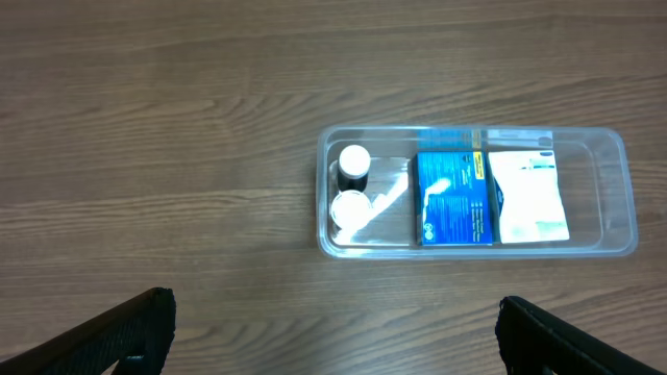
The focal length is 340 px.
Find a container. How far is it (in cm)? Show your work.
Pixel: (617, 147)
Endpoints: (316, 192), (632, 192)
Apparent size = 632 - 316 = 316 px
Real size: about 32.2 cm
Depth = focal length * real size / apparent size = 340 * 32.2 / 316 = 34.6 cm
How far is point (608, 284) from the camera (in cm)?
42.4
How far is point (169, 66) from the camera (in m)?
0.448
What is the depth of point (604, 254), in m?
0.335
